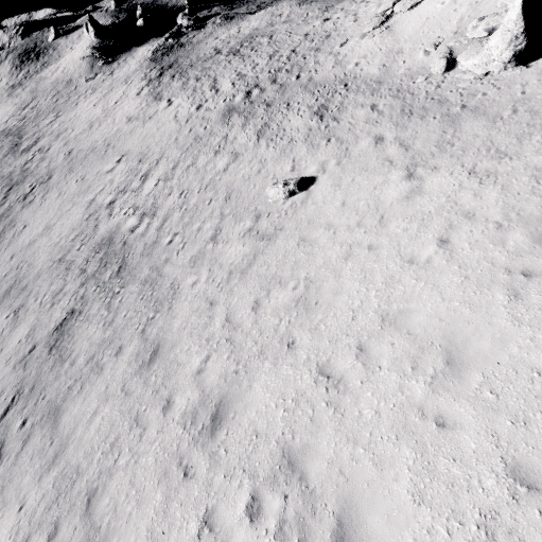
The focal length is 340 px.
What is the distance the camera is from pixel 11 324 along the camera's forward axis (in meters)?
17.1

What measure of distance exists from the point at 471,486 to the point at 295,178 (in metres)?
12.9

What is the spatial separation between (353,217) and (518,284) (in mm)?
5841

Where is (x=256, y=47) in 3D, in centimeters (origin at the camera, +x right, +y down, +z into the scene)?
(-142, -2087, 3278)

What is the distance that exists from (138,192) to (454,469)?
2192cm

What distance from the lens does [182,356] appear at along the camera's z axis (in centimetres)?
1122

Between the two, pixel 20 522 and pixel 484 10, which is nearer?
pixel 20 522

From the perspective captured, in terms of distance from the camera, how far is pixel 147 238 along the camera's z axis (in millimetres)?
18295

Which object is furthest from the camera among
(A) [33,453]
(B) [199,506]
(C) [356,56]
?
(C) [356,56]

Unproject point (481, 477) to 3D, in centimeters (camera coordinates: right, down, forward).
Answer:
(354, 349, 564)

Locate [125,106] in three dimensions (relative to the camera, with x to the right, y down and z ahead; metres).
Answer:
(-14.58, -16.39, 34.51)

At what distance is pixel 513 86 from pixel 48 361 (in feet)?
71.6

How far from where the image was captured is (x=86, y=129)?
3363 cm

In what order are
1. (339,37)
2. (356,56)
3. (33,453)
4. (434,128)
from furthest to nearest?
(339,37) → (356,56) → (434,128) → (33,453)

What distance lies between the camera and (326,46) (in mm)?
25330

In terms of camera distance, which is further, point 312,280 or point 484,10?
point 484,10

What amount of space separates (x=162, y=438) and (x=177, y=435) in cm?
51

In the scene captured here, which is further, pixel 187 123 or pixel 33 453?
pixel 187 123

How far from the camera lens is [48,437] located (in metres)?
11.2

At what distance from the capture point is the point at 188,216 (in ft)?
59.1

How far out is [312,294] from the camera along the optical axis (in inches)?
422

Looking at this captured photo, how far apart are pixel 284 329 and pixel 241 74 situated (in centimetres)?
2598

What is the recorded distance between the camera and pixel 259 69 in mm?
27914
